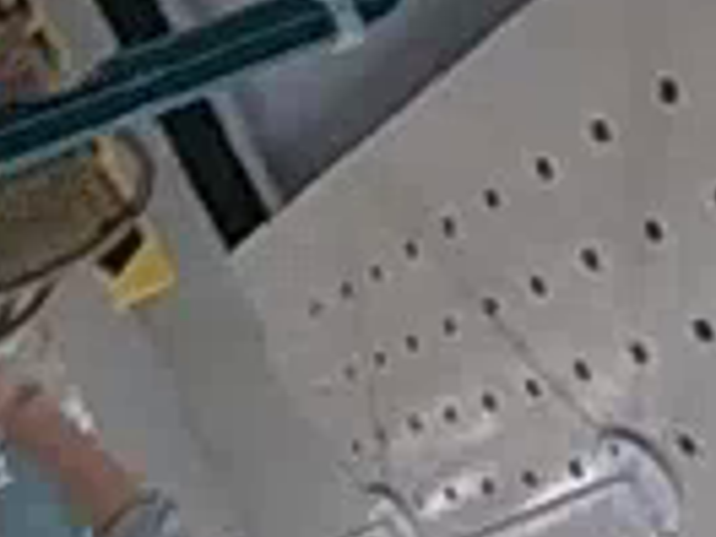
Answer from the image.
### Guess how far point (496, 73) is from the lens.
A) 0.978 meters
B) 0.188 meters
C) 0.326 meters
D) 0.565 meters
C

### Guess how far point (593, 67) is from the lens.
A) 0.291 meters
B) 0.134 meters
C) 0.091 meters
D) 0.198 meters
A

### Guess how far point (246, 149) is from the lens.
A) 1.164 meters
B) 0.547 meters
B

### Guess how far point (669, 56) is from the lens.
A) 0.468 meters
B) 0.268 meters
B

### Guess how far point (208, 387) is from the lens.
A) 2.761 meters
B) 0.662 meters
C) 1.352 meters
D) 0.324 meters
A

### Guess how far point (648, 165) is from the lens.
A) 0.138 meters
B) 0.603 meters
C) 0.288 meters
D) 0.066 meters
C

